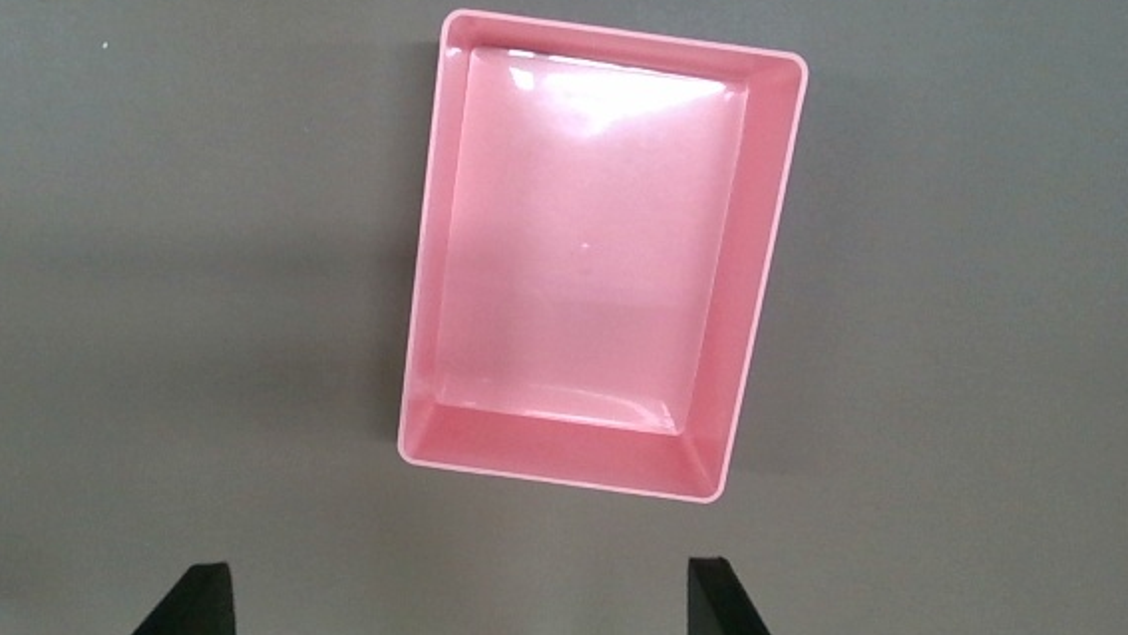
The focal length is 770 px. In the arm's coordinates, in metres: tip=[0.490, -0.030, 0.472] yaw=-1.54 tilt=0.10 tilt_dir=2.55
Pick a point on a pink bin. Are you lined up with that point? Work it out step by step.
Pink bin: at (766, 249)
Spot straight below the gripper: (527, 249)
Gap right in the image ≈ 0.167 m
Gap up in the image ≈ 0.013 m
Image right, in the arm's axes = (cos(yaw), sin(yaw)) = (cos(-1.54), sin(-1.54)) = (0.031, -1.000)
Image up, in the arm's axes = (-sin(yaw), cos(yaw)) = (1.000, 0.031)
Move = gap right * image right + gap up * image up = 0.167 * (0.031, -1.000) + 0.013 * (1.000, 0.031) = (0.018, -0.167) m
New position = tip + move = (0.490, -0.030) + (0.018, -0.167) = (0.508, -0.197) m
Distance to move = sqrt(0.018^2 + (-0.167)^2) = 0.168 m
Lined up (within 0.02 m)? 0.168 >= 0.02, so no
